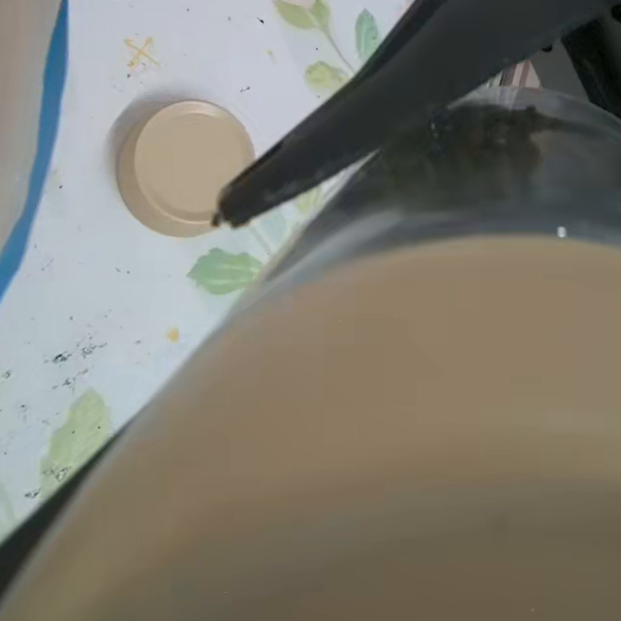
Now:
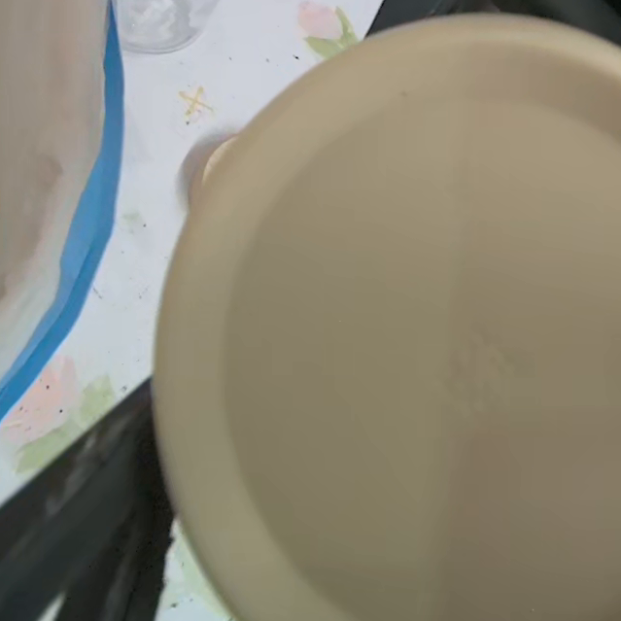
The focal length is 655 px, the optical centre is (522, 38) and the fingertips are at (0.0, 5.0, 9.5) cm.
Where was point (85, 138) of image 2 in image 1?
[7, 193]
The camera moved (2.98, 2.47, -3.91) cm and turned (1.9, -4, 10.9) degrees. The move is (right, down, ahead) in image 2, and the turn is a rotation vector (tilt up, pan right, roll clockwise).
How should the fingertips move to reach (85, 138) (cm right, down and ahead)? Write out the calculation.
Match in image 1: (7, 193)
Lens distortion: small
Corrected for the turn = (7, 193) rotated by (-1.9, 4, -10.9) degrees = (110, 295)
Parallax in y = 295 - 138 = 157 px
Pixels from centre = 295 - 38 = 257 px
Depth = (focal length * move down - pixels from centre * move ahead) / parallax = (655 * 2.47 - 257 * (-3.91)) / 157 = (1617.85 - (-1004.87)) / 157 = 2622.72 / 157 = 16.7 cm
Right of the camera ~ -11.1 cm
Down from the camera ~ 2.4 cm
From the fingertips = (right, down, depth) - fingertips = (-11.1, 2.4, 16.7) - (0.0, 5.0, 9.5) = (-11.1, -2.6, 7.2) cm
If I closed now, would that point be between the fingertips? no
